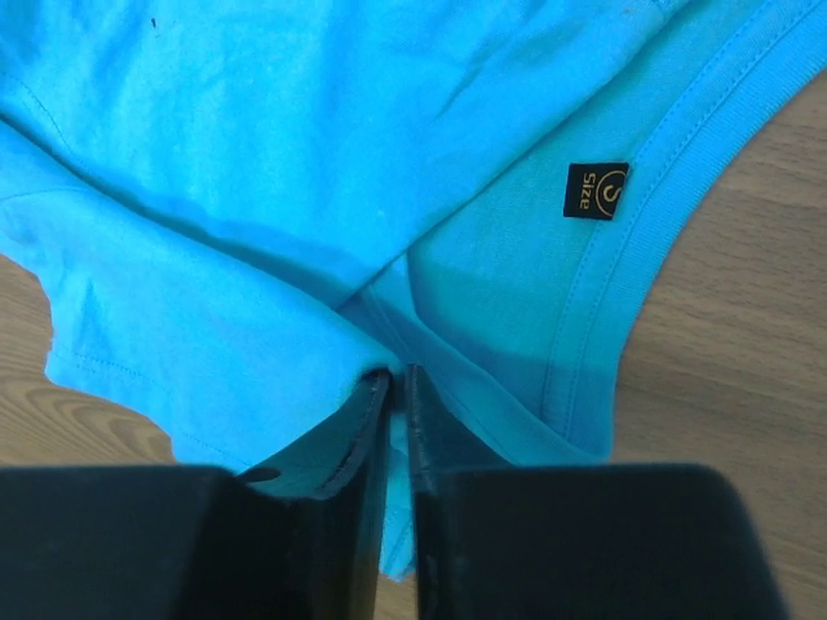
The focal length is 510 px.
[request] To slide the t-shirt at (272, 200) away from the centre of the photo, which side of it should you push on, right or left?
[reply] Right.
[request] Swinging the camera to the right, is the t-shirt at (272, 200) lost from view earlier or later than the middle of the current shot?
[reply] Earlier.
